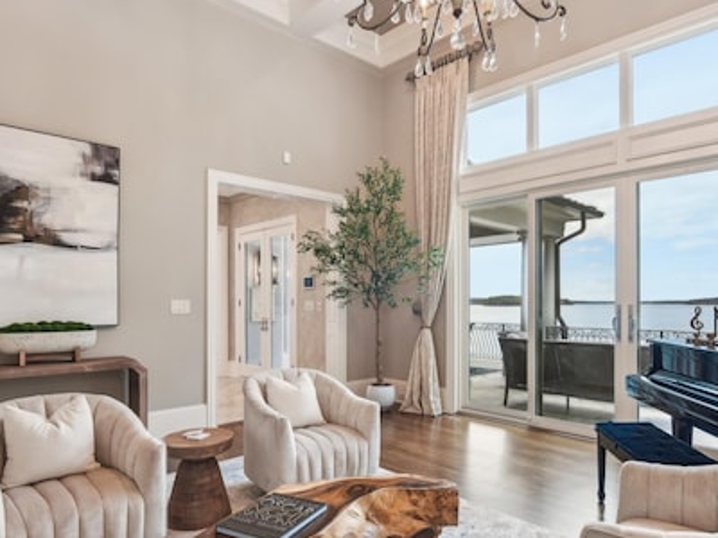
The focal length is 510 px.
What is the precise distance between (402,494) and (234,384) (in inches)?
230

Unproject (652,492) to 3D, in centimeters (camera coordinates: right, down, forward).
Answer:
(108, 82, 174)

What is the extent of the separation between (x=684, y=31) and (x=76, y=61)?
4821 millimetres

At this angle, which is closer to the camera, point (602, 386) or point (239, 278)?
point (602, 386)

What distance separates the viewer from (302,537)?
1616 millimetres

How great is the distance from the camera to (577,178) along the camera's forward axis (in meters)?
4.61

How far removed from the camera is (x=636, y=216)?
423 centimetres

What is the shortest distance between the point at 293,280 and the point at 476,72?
3389mm

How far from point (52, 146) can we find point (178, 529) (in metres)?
3.04

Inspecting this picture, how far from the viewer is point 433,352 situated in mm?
5559

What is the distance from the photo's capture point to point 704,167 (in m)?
3.87

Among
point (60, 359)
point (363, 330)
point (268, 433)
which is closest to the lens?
point (268, 433)

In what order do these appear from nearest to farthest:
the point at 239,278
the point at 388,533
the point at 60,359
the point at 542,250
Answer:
the point at 388,533
the point at 60,359
the point at 542,250
the point at 239,278

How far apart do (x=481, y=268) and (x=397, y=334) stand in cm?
135

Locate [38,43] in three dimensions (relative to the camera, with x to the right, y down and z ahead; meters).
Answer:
(-2.40, -1.68, 4.11)

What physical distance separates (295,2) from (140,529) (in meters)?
4.80

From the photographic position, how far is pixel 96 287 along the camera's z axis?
4.21 m

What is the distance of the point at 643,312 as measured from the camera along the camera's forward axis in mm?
4148

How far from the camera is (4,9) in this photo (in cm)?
399

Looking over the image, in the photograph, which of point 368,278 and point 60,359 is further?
point 368,278

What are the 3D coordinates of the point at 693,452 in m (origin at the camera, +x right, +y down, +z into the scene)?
(1.66, 0.91, 2.35)

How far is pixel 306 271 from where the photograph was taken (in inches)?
263
